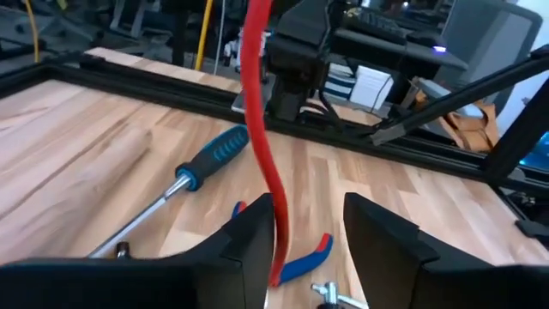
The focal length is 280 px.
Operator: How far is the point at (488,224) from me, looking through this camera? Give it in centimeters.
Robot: 37.0 centimeters
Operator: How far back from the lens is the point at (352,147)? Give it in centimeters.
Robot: 44.6 centimeters
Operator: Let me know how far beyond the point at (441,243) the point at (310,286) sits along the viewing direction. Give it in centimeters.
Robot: 15.6 centimeters
